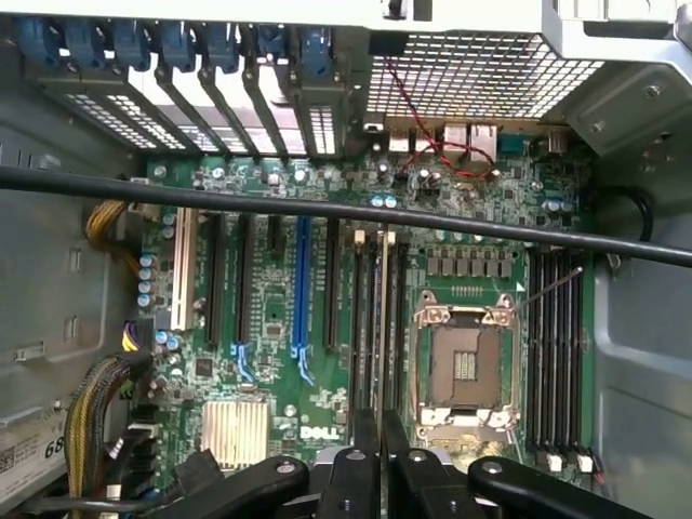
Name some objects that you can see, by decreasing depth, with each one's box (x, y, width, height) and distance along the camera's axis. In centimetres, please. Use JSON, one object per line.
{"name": "black memory slot", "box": [556, 251, 14, 200], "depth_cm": 29.8}
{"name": "green computer motherboard", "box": [134, 135, 460, 349], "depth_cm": 29.8}
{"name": "black memory slot", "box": [323, 218, 17, 133], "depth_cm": 29.8}
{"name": "black memory slot", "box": [348, 247, 15, 190], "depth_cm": 29.8}
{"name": "black memory slot", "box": [234, 214, 20, 131], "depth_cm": 29.7}
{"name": "black memory slot", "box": [391, 243, 18, 169], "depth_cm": 29.6}
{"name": "black memory slot", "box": [204, 213, 22, 132], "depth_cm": 29.4}
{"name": "black memory slot", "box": [570, 255, 15, 193], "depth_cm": 29.3}
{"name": "black memory slot", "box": [525, 250, 17, 201], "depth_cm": 29.3}
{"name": "blue expansion slot", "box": [291, 216, 24, 169], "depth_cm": 28.7}
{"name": "black yellow cable bundle", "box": [84, 200, 55, 76], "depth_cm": 23.3}
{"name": "black yellow cable bundle", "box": [65, 351, 87, 146], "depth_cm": 21.4}
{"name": "blue plastic latch", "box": [301, 27, 31, 51], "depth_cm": 18.5}
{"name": "blue plastic latch", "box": [257, 25, 31, 37], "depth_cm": 18.2}
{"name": "blue plastic latch", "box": [63, 18, 43, 51], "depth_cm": 18.2}
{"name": "blue plastic latch", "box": [207, 23, 32, 51], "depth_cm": 18.1}
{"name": "blue plastic latch", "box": [160, 22, 36, 50], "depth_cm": 18.1}
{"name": "blue plastic latch", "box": [14, 17, 47, 50], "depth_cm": 18.0}
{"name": "blue plastic latch", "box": [112, 19, 39, 52], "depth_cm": 17.9}

